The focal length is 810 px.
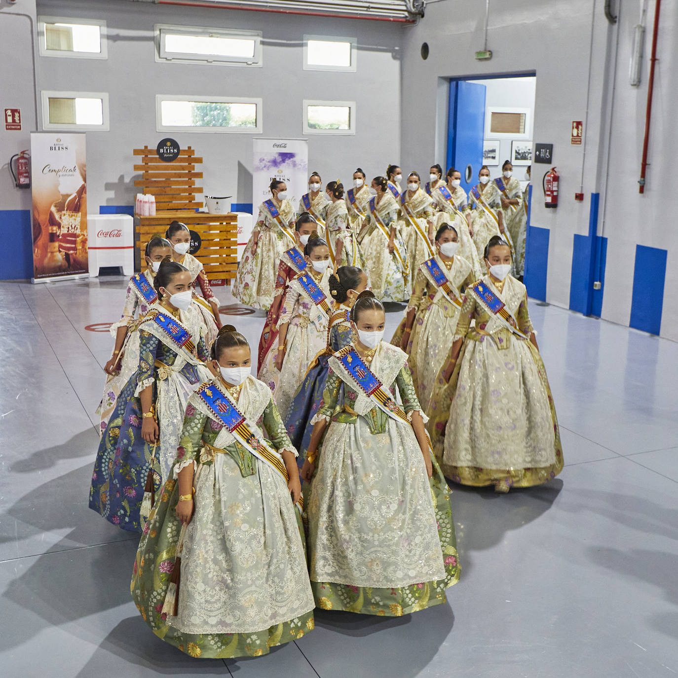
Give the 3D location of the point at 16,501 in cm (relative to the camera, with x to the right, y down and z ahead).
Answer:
(-176, 88, 444)

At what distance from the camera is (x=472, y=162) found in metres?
12.7

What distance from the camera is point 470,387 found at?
4504mm

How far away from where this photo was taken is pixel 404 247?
9.55 metres

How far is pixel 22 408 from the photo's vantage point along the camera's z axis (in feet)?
19.3

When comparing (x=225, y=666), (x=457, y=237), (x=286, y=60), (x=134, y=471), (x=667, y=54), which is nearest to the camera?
(x=225, y=666)

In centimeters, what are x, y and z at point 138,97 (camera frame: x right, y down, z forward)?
(-280, -338, 1140)

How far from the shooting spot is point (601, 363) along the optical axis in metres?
7.24

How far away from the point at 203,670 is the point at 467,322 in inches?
92.5

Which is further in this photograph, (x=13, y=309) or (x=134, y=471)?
(x=13, y=309)

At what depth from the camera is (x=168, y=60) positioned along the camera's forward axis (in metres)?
11.5

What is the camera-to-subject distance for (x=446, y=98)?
40.2 feet

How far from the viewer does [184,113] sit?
1174 cm

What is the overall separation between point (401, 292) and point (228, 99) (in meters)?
4.56

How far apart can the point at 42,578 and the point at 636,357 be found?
18.6 ft

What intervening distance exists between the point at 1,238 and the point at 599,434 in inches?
323

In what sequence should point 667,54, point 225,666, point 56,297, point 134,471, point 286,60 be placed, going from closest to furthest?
point 225,666, point 134,471, point 667,54, point 56,297, point 286,60

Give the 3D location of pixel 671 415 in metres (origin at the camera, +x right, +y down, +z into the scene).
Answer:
(2.42, 0.56, 5.93)

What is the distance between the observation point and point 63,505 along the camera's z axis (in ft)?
14.5

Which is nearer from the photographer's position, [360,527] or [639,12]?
[360,527]

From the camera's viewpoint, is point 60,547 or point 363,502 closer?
point 363,502

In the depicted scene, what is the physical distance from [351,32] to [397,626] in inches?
430

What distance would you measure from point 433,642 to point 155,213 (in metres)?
8.73
